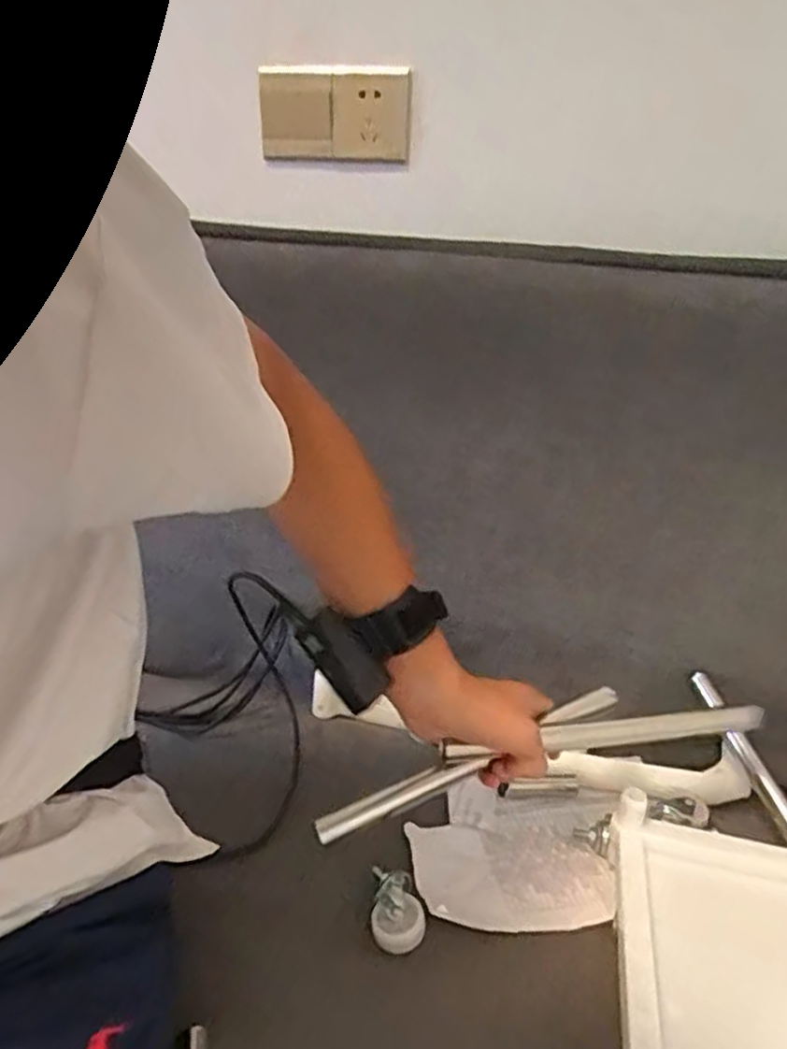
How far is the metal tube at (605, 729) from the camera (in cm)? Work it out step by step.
Endpoints: (443, 751), (762, 719)
Actual span ≈ 24.7 cm
Apparent span = √((762 - 443)² + (751 - 719)²) = 321 px
Focal length ≈ 680 px
Depth = focal length × actual span / apparent span = 680 × 24.7 / 321 = 52.3 cm
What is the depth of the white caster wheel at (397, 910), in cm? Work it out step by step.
Endpoints: (401, 870), (396, 955)
Actual span ≈ 6.6 cm
Apparent span = √((401 - 396)² + (955 - 870)²) = 85 px
Depth = focal length × actual span / apparent span = 680 × 6.6 / 85 = 52.8 cm
